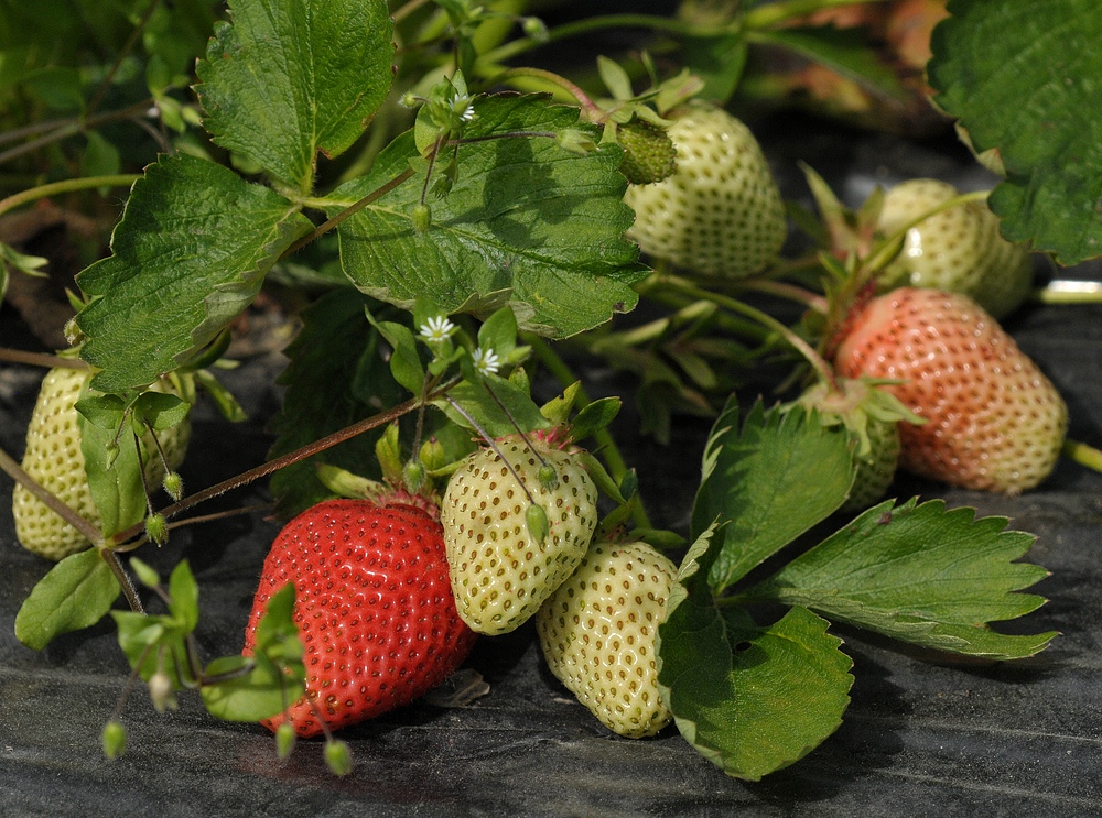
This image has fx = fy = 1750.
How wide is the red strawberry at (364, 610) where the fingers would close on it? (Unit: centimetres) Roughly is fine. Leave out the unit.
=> 4
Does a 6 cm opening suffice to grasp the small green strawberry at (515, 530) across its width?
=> Yes.
